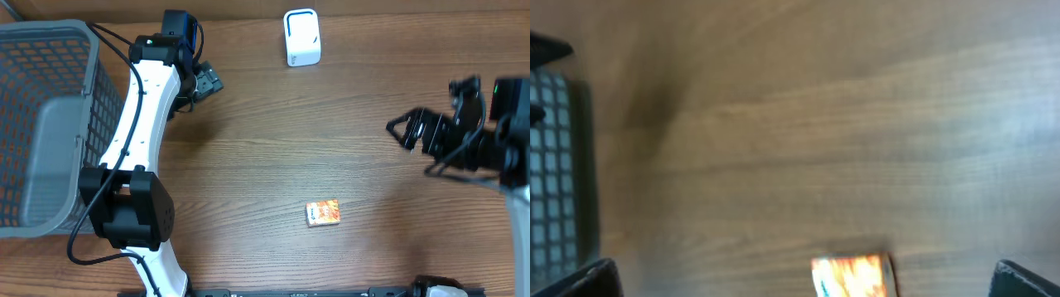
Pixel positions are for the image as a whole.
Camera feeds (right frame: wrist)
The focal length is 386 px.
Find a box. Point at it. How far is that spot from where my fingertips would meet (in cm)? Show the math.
Where the fingertips would meet: at (802, 281), depth ≈ 9.5 cm
Box: at (854, 285), depth ≈ 34.6 cm
Forward = object depth − fingertip depth = 34.6 − 9.5 = 25.1 cm
Right of the fingertips ≈ 4.7 cm
Down from the fingertips ≈ 9.7 cm
Total distance = √(forward² + right² + down²) = √(25.1² + 4.7² + 9.7²) = 27.3 cm
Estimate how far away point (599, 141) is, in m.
0.664
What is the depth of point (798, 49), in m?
0.419
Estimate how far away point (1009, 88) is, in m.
0.300
